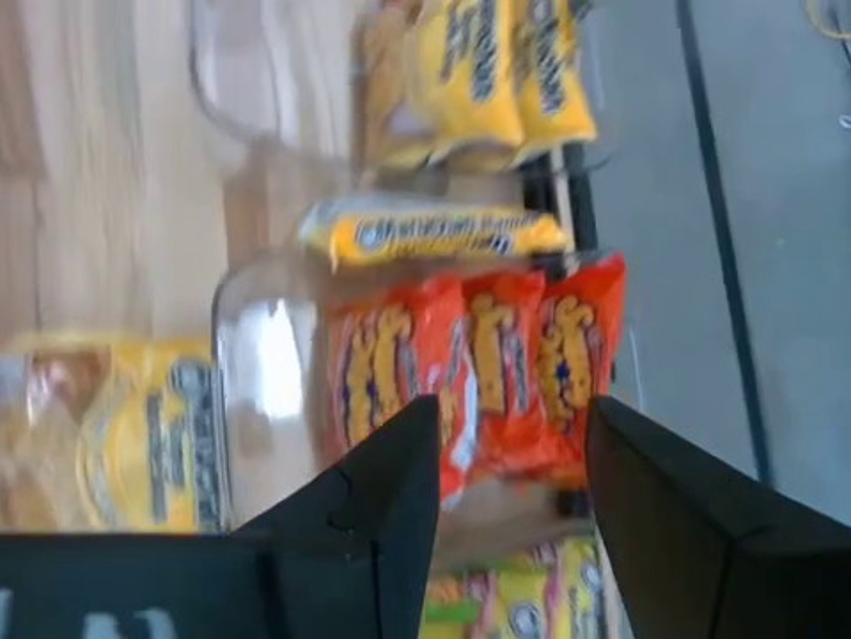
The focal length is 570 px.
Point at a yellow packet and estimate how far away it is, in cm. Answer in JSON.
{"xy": [101, 400], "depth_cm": 28.5}
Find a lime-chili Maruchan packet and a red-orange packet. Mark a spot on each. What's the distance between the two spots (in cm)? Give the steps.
Lime-chili Maruchan packet: pixel (369, 229), depth ~ 29.0 cm
Red-orange packet: pixel (396, 334), depth ~ 30.5 cm
Offset in the image plane ~ 5.5 cm
Depth offset = 30.5 - 29.0 = 1.5 cm
Distance = sqrt(offset in the image plane**2 + depth offset**2) = sqrt(5.5**2 + 1.5**2) = 5.7 cm
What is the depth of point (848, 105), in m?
2.198
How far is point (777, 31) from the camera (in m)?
2.048
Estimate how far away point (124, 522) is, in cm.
28.5
